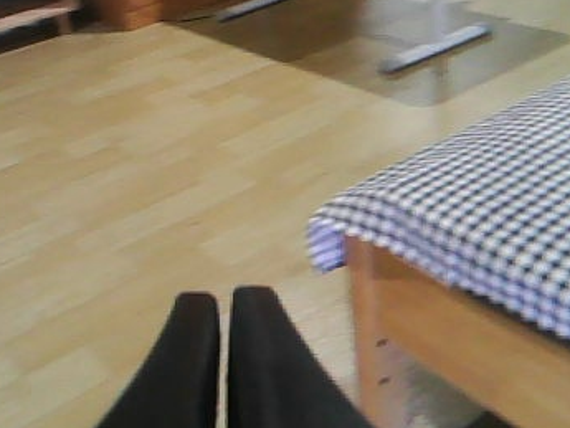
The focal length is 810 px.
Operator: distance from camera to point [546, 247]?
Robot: About 0.89 meters.
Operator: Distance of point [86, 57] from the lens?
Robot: About 3.14 meters.
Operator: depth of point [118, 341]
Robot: About 1.64 meters.
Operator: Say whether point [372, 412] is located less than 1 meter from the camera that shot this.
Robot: No.
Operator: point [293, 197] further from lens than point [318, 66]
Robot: No.
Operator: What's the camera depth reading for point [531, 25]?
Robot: About 2.97 meters.
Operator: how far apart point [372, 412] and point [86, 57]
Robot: About 2.23 meters.
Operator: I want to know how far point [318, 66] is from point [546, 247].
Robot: About 2.01 meters.
